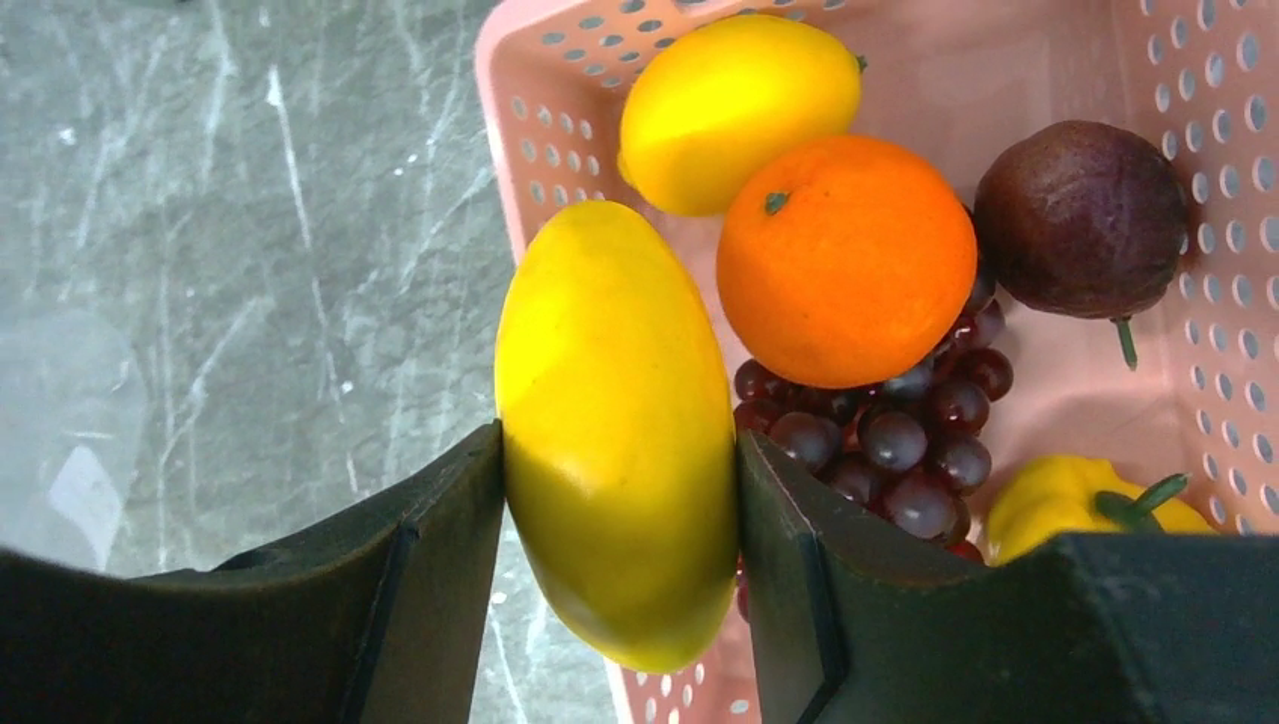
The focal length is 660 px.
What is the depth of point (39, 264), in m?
0.439
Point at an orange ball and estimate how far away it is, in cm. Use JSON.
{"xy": [845, 263], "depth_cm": 18.4}
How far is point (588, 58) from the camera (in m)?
0.237
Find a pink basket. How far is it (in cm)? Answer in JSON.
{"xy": [988, 68], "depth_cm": 23.3}
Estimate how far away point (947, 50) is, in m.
0.237
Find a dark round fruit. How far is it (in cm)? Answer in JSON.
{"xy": [895, 438], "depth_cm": 20.8}
